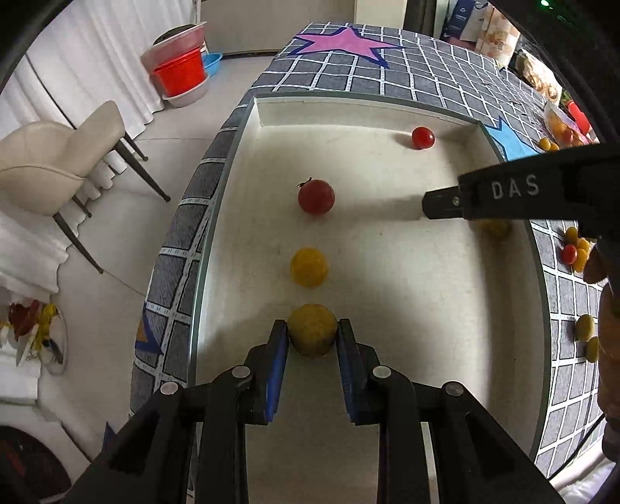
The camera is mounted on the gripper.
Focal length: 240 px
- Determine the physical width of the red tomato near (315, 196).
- 2.2 centimetres, roughly.
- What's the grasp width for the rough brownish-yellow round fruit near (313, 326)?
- I'd estimate 2.3 centimetres.
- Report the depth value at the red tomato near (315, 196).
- Estimated at 13.7 centimetres.
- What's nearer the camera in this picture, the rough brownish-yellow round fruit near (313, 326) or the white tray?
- The rough brownish-yellow round fruit is closest.
